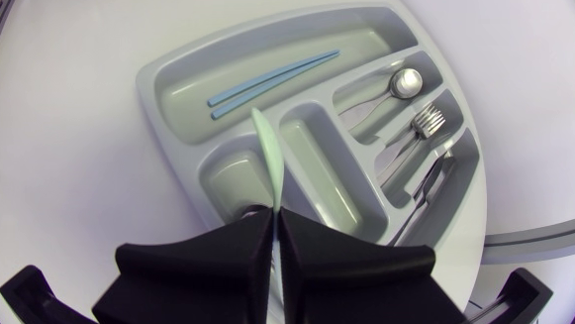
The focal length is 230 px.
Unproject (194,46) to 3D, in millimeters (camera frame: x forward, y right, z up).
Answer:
(152, -74, 93)

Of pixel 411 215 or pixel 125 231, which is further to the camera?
pixel 411 215

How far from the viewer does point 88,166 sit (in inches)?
5.29

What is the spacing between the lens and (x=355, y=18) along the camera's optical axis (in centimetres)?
24.8

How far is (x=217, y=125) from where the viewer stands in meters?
0.18

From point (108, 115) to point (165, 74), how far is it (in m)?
0.07

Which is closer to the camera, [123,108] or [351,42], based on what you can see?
[123,108]

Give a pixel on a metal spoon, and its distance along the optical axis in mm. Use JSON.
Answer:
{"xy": [405, 83], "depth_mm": 268}

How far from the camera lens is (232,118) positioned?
0.19m

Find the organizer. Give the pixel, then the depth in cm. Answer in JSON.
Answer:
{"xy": [174, 136], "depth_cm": 13.9}

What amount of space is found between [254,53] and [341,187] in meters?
0.15

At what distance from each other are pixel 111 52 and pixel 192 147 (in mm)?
158

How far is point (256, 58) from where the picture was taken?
8.28 inches

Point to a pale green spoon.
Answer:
[267, 150]

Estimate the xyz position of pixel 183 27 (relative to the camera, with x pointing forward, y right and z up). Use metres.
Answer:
(0.193, -0.112, 0.146)

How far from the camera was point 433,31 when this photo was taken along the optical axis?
0.42 meters

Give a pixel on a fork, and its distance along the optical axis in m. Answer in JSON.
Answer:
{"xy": [426, 116], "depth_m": 0.268}

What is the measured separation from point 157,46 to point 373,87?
0.846ft

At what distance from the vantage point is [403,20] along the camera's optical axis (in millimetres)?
257

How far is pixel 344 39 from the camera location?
27.2cm
